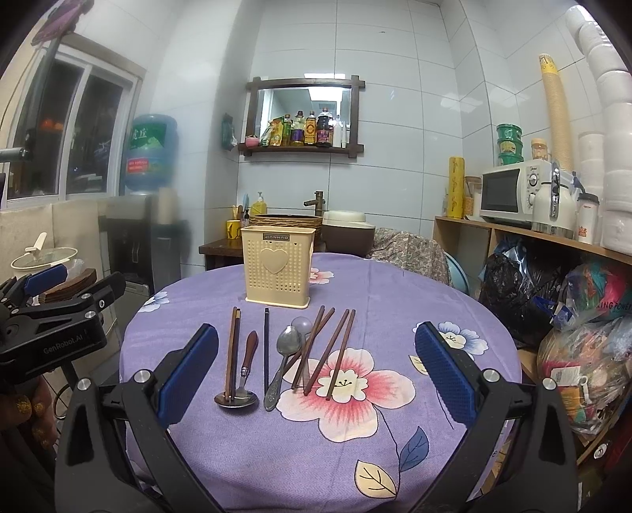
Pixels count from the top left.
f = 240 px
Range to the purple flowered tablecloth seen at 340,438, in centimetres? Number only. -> 18.1
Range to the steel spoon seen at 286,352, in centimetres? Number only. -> 31.9
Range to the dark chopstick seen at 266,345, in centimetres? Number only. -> 33.7
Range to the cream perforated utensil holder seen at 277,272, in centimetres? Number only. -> 46.7
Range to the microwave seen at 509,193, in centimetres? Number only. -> 75.1
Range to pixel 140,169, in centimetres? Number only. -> 85.8
